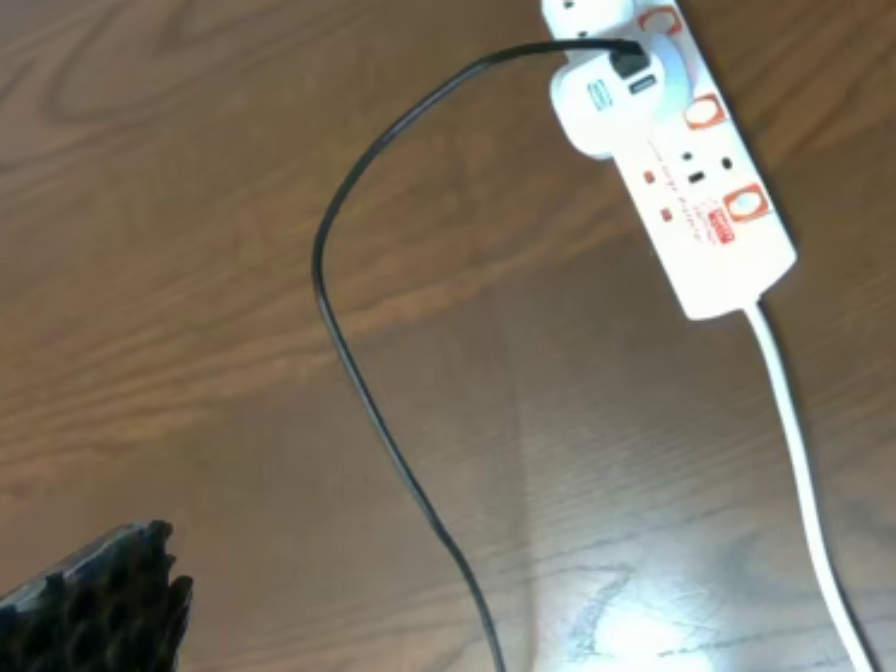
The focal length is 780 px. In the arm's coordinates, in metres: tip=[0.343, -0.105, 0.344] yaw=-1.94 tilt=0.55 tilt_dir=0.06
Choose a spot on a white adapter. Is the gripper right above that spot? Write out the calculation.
White adapter: pixel (641, 109)
Going straight down, the gripper lands at: (686, 381)
Gap right in the picture: about -0.018 m
Gap up in the picture: about 0.137 m
Picture right, in the arm's axes = (cos(yaw), sin(yaw)) = (cos(-1.94), sin(-1.94)) = (-0.361, -0.933)
Picture up, in the arm's axes = (-sin(yaw), cos(yaw)) = (0.933, -0.361)
Move = gap right * picture right + gap up * picture up = -0.018 * (-0.361, -0.933) + 0.137 * (0.933, -0.361) = (0.134, -0.033) m
Target = tip + move = (0.343, -0.105) + (0.134, -0.033) = (0.477, -0.138) m
Length of the move = sqrt(0.134^2 + (-0.033)^2) = 0.138 m
Lined up (within 0.02 m)? 0.138 >= 0.02, so no
